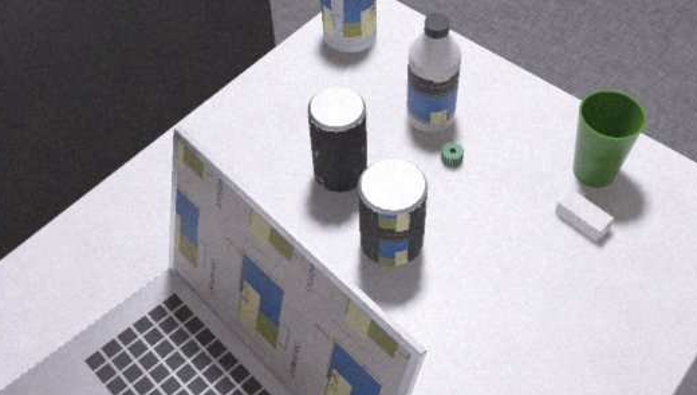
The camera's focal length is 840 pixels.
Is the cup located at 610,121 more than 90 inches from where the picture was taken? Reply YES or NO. NO
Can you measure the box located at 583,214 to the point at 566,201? roughly 1.0 inches
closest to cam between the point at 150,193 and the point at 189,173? It's the point at 189,173.
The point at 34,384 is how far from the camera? The camera is 34.3 inches from the point at 34,384.
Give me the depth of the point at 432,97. About 39.8 inches.
